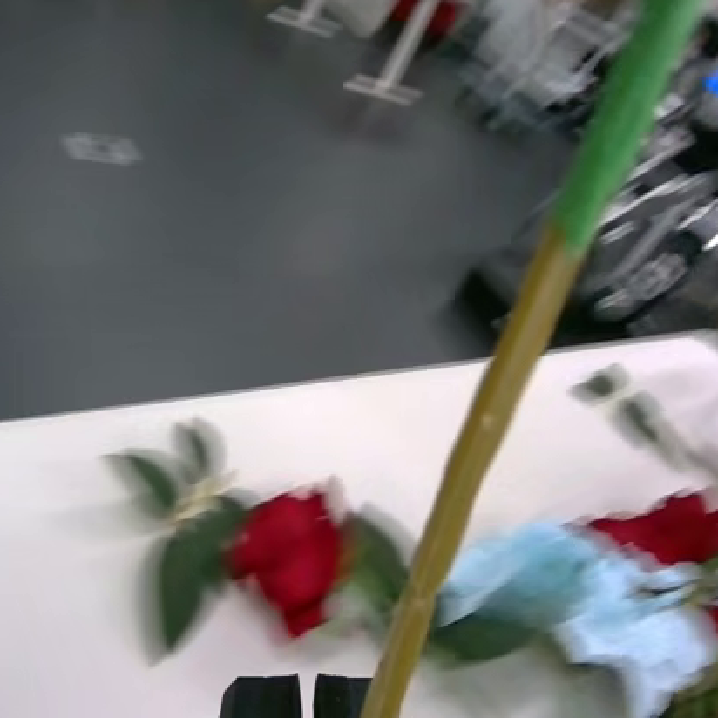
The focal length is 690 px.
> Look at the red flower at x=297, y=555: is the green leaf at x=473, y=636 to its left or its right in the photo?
right
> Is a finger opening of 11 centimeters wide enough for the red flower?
yep
